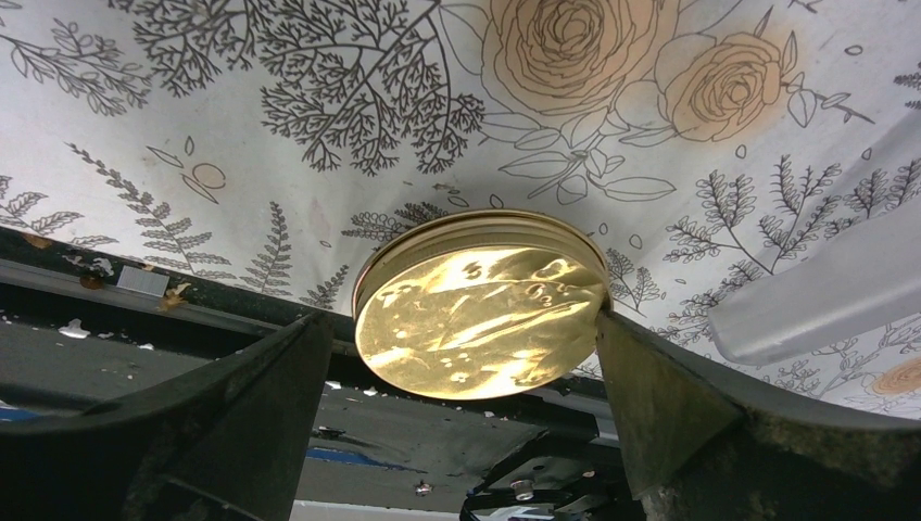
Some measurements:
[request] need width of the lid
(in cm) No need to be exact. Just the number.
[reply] 7
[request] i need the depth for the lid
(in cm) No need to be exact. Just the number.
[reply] 14
